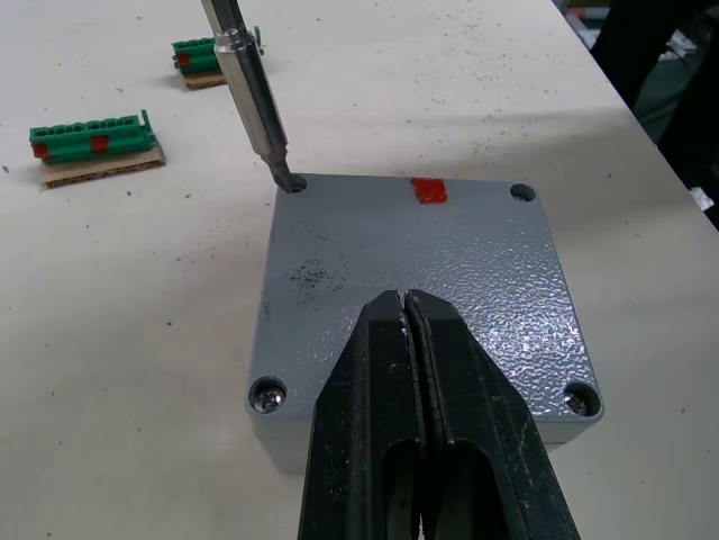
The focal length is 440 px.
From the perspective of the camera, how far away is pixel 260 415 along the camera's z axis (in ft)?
0.289

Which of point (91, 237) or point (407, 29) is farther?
point (407, 29)

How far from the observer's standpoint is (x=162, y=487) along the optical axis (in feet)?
0.402

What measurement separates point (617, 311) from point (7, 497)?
20.9 cm

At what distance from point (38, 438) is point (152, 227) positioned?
0.086 meters

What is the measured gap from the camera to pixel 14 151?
0.657ft

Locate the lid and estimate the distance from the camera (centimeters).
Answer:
(388, 248), 11.8 centimeters

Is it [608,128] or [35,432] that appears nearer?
[35,432]

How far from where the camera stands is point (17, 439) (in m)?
0.127

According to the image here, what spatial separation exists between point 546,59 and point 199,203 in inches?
9.56

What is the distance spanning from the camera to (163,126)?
0.719 feet

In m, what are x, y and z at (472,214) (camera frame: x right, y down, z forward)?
(0.032, -0.016, 0.128)

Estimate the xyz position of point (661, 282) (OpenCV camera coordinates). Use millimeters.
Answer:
(125, 6, 182)

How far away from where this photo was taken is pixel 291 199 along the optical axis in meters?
0.125

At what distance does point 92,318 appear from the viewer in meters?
0.153

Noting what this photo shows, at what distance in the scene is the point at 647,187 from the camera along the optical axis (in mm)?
220

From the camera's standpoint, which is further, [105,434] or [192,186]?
[192,186]

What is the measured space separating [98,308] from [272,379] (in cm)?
9.8
